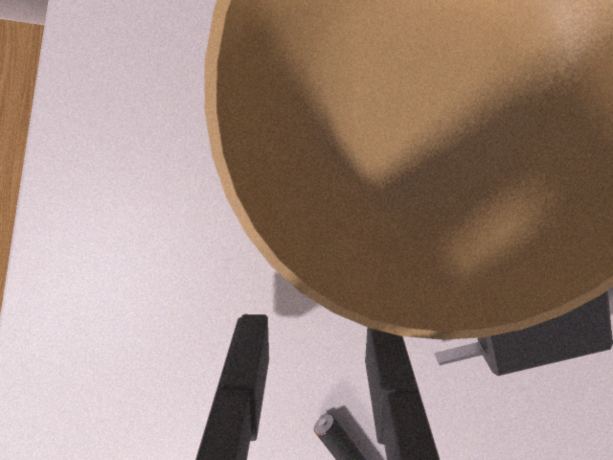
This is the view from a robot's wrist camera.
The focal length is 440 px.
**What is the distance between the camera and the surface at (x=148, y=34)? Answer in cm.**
About 14.2 centimetres.

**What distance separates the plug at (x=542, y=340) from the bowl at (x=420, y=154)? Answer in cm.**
About 8.1 centimetres.

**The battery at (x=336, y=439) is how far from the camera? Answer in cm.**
About 18.7 centimetres.

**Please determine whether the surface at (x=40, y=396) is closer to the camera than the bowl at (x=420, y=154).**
No.

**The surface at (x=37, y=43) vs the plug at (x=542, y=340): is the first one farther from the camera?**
Yes.

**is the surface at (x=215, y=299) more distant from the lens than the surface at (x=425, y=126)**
Yes.

